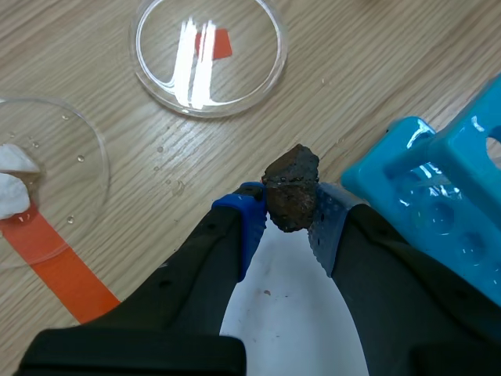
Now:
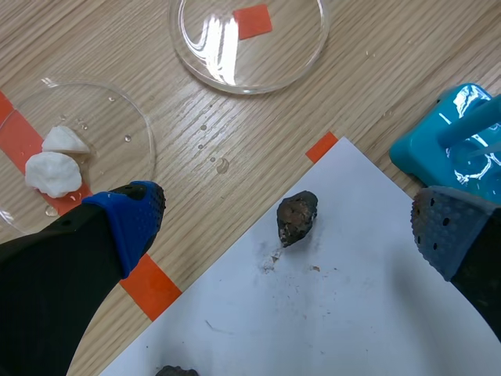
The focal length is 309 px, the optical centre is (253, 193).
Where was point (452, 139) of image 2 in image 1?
[397, 169]
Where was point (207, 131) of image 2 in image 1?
[164, 154]
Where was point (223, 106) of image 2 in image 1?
[181, 128]
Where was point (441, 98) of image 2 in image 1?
[389, 128]
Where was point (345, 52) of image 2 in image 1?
[302, 79]
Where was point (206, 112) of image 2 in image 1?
[163, 134]
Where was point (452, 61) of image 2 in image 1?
[401, 93]
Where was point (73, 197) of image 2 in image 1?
[21, 218]
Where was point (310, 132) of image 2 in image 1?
[265, 157]
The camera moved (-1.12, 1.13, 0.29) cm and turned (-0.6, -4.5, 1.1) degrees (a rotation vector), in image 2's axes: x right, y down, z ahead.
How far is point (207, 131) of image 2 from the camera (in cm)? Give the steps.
Same point in image 1: (164, 154)
Lens distortion: small
With the camera's turn undone = (164, 154) rotated by (0.6, 4.5, -1.1) degrees = (189, 153)
Parallax in y = 153 - 131 = 22 px
Pixels from centre = 153 - 193 = -40 px
Depth = (focal length * move down - pixels from centre * move ahead) / parallax = (309 * 1.13 - (-40) * 0.29) / 22 = (349.17 - (-11.6)) / 22 = 360.77 / 22 = 16.4 cm
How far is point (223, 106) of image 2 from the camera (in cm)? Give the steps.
Same point in image 1: (181, 128)
Lens distortion: small
With the camera's turn undone = (181, 128) rotated by (0.6, 4.5, -1.1) degrees = (205, 127)
Parallax in y = 127 - 106 = 21 px
Pixels from centre = 127 - 193 = -66 px
Depth = (focal length * move down - pixels from centre * move ahead) / parallax = (309 * 1.13 - (-66) * 0.29) / 21 = (349.17 - (-19.14)) / 21 = 368.31 / 21 = 17.5 cm
